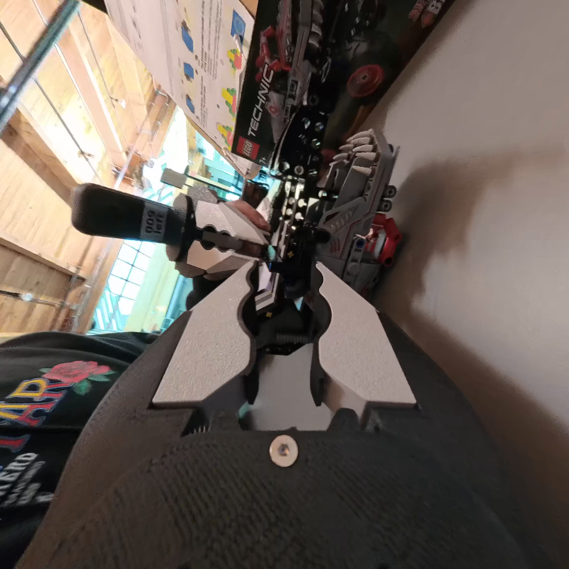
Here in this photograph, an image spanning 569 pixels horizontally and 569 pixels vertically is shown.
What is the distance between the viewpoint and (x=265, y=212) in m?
0.747

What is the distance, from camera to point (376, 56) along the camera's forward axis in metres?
0.219

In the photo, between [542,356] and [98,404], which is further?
[98,404]

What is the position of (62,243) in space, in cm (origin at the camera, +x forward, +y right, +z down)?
(417.4, -387.3, -71.2)

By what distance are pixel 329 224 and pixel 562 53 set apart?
0.118 metres

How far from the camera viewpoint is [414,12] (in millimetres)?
189

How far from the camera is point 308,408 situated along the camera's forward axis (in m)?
0.219

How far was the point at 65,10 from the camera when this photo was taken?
251.2 centimetres

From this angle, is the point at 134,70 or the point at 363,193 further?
the point at 134,70

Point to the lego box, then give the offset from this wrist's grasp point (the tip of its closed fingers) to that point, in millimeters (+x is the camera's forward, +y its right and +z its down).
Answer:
[311,80], offset (-36, 13, -85)

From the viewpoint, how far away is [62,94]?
3355mm

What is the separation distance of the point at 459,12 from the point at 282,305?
0.246 m

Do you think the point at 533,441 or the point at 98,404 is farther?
the point at 98,404

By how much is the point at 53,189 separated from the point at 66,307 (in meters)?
2.200

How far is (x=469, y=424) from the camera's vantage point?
0.058 m

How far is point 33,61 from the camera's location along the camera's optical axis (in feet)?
7.697

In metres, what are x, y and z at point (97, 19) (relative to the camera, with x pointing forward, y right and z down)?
(3.533, -2.774, -3.927)

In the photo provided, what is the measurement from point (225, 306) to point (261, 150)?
0.316m
